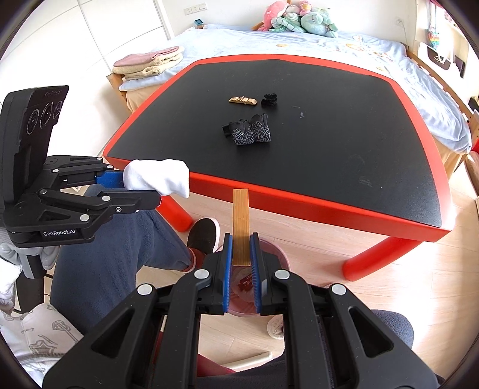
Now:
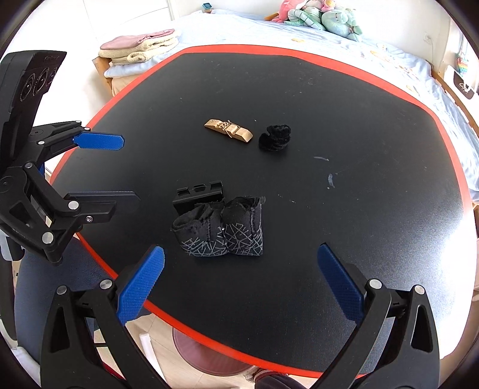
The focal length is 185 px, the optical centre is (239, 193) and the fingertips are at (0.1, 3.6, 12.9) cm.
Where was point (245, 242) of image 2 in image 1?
[261, 130]
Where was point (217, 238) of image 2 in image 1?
[248, 131]
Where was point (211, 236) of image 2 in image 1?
[245, 129]
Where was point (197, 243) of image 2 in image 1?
[239, 132]
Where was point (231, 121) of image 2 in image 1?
[244, 96]
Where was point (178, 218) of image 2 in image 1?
[226, 133]
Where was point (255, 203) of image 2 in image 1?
[263, 113]
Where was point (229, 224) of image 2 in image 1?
[253, 123]
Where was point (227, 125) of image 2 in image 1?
[242, 98]
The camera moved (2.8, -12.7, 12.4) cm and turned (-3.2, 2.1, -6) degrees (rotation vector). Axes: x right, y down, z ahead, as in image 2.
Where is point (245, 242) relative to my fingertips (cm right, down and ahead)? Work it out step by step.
In image 1: (261, 130)
Lens distortion: small
With the camera's turn undone = (261, 130) rotated by (3.2, -2.1, 6) degrees = (262, 121)
Shift in y = 121 − 242 = -121 px
Pixels from centre = 121 − 193 = -72 px
Depth = (focal length × move down − pixels from centre × move ahead) / shift = (185 × (-12.7) − (-72) × 12.4) / (-121) = (-2349.5 − (-892.8)) / (-121) = -1456.7 / (-121) = 12.0 cm
Right of the camera = (x − centre x) × depth / focal length = (245 − 239) × 12.0 / 185 = 0.4 cm
Down from the camera = (y − centre y) × depth / focal length = (242 − 193) × 12.0 / 185 = 3.2 cm
From the fingertips = (right, down, depth) − fingertips = (0.4, 3.2, 12.0) − (0.1, 3.6, 12.9) = (0.3, -0.4, -0.9) cm
If I closed now, would that point be between the fingertips? yes
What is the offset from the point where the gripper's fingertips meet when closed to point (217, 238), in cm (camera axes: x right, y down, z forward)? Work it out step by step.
In image 1: (248, 131)
Lens distortion: small
With the camera's turn undone = (248, 131) rotated by (3.2, -2.1, 6) degrees = (248, 120)
Shift in y = 120 − 238 = -118 px
Pixels from centre = 120 − 193 = -73 px
Depth = (focal length × move down − pixels from centre × move ahead) / shift = (185 × (-12.7) − (-73) × 12.4) / (-118) = (-2349.5 − (-905.2)) / (-118) = -1444.3 / (-118) = 12.2 cm
Right of the camera = (x − centre x) × depth / focal length = (217 − 239) × 12.2 / 185 = -1.5 cm
Down from the camera = (y − centre y) × depth / focal length = (238 − 193) × 12.2 / 185 = 3.0 cm
From the fingertips = (right, down, depth) − fingertips = (-1.5, 3.0, 12.2) − (0.1, 3.6, 12.9) = (-1.6, -0.6, -0.7) cm
If I closed now, would that point be between the fingertips? yes
